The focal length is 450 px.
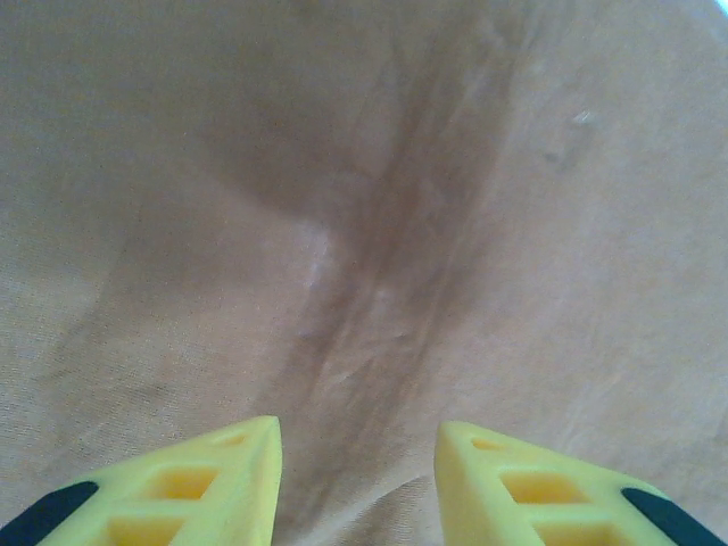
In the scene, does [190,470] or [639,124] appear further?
[639,124]

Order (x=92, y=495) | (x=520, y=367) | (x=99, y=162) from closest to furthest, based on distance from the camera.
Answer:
(x=92, y=495)
(x=99, y=162)
(x=520, y=367)

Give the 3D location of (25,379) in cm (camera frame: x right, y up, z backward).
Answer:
(-10.0, -3.1, -13.3)

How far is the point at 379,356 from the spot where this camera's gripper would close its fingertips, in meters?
0.07

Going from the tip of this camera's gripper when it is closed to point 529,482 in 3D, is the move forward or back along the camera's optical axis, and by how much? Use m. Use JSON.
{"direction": "back", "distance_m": 0.022}

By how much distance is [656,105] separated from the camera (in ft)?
0.56

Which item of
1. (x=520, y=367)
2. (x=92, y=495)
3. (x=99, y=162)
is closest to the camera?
(x=92, y=495)

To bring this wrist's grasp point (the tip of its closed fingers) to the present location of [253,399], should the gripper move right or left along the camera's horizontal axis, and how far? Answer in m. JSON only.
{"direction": "left", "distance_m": 0.036}

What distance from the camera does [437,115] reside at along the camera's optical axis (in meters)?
0.15

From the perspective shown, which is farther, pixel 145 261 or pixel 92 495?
pixel 145 261

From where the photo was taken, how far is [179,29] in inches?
4.97

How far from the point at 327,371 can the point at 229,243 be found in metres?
0.06

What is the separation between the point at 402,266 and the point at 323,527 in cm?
10.3

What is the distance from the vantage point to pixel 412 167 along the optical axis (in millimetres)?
151

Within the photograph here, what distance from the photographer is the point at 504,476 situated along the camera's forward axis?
0.229ft

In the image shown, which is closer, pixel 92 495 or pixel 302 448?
pixel 92 495

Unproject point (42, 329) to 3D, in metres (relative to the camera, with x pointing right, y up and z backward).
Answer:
(-0.093, -0.016, -0.132)

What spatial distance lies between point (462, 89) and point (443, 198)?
0.04 metres

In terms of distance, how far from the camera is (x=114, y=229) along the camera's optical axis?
132 millimetres

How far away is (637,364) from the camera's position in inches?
7.54

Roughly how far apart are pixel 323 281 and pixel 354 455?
0.220 ft

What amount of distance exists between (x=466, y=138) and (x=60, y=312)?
141 mm

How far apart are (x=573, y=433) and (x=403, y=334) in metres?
0.09

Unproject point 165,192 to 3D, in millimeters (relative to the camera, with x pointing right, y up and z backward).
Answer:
(-57, 25, -133)

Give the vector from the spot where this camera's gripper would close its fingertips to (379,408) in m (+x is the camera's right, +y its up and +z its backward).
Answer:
(0.008, -0.014, -0.071)

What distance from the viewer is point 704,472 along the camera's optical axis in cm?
21.5

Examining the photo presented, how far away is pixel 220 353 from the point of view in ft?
0.48
